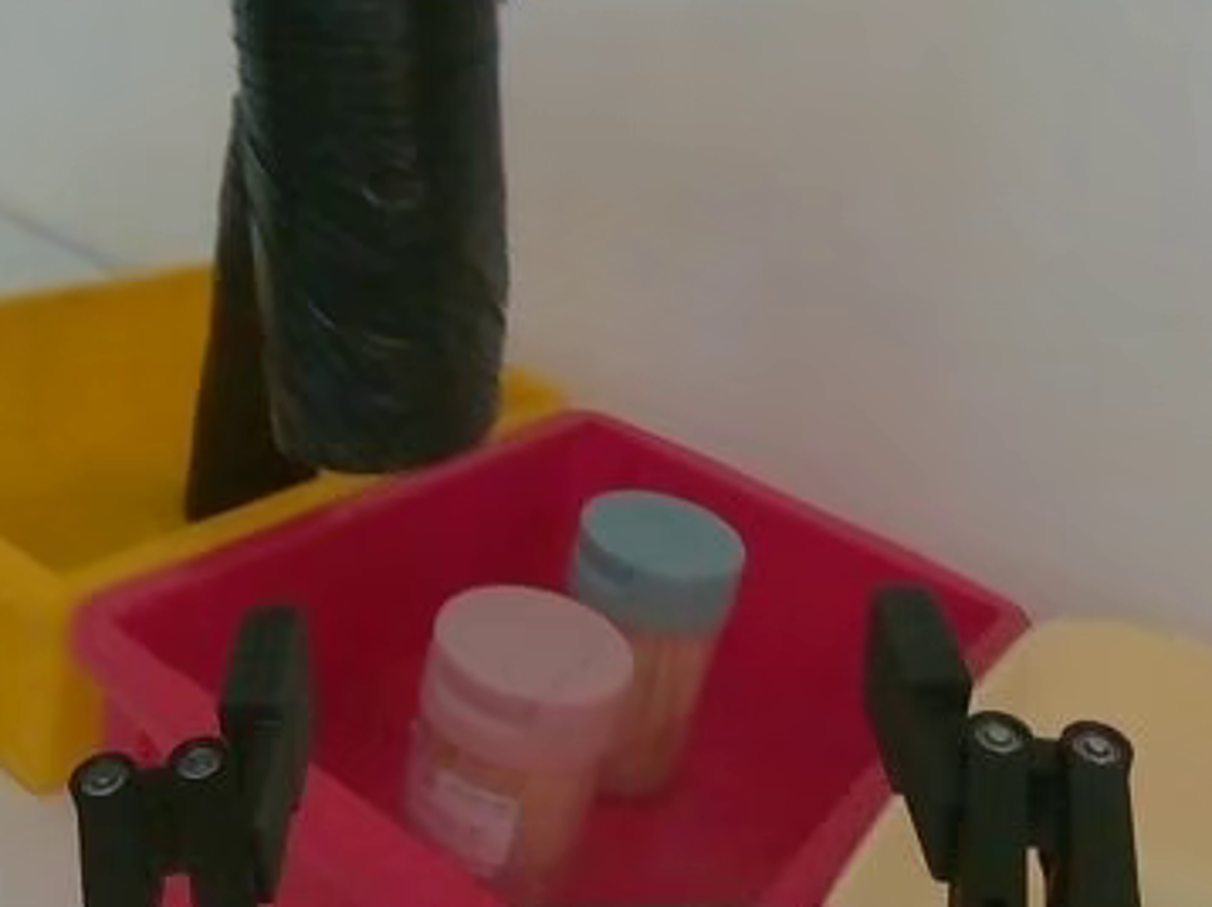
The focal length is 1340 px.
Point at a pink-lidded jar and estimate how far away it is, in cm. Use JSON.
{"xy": [529, 671], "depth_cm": 31.6}
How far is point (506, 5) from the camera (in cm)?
57.4
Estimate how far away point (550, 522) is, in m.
0.50
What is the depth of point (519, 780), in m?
0.31
